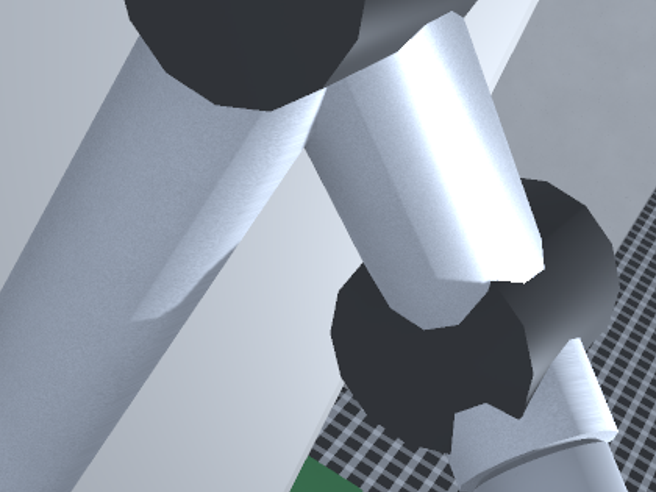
From where the picture was taken, the point at (x=196, y=188) is about 20 inches away.
From where the picture was taken, the point at (x=442, y=338) is about 23 inches away.
From where the picture was taken, the point at (x=239, y=353) is about 33 inches away.
From where the picture was taken, the point at (x=308, y=267) is about 31 inches away.
From where the picture was taken, the point at (x=375, y=16) is about 17 inches away.
From where the picture was taken, the point at (x=183, y=403) is about 34 inches away.
The point at (x=331, y=441) lies at roughly 103 inches from the camera.
